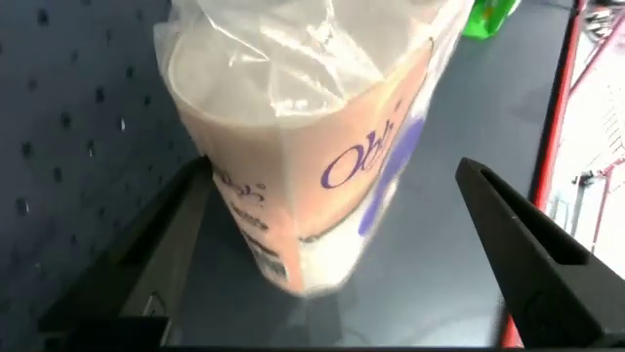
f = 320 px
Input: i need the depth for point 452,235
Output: The depth is 10.6 inches.
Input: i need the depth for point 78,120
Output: The depth is 8.0 inches.
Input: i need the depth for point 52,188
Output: The depth is 8.0 inches.
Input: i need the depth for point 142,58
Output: The depth is 8.9 inches.
